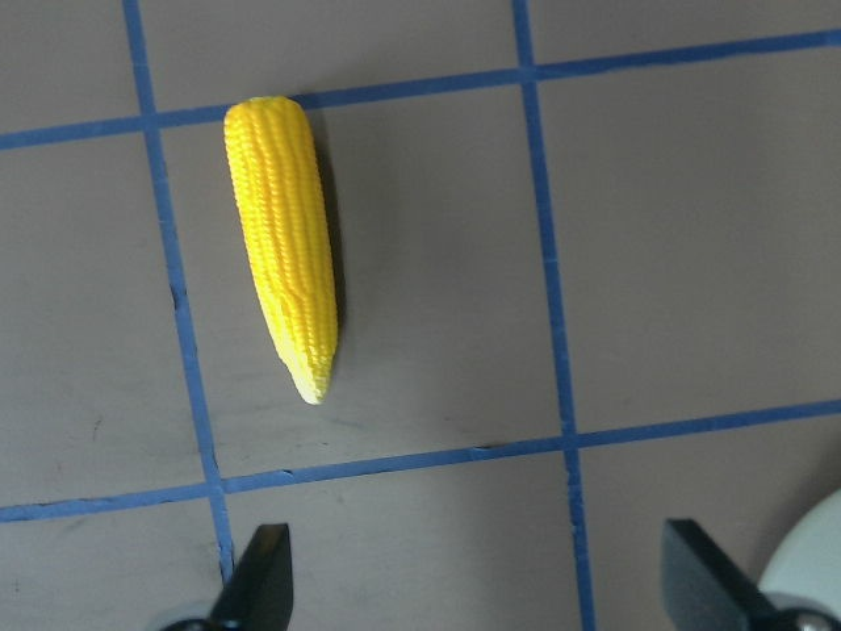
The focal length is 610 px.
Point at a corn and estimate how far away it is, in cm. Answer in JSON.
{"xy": [270, 145], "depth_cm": 34.9}
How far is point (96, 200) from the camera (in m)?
0.388
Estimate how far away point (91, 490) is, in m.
0.409
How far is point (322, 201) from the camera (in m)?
0.374
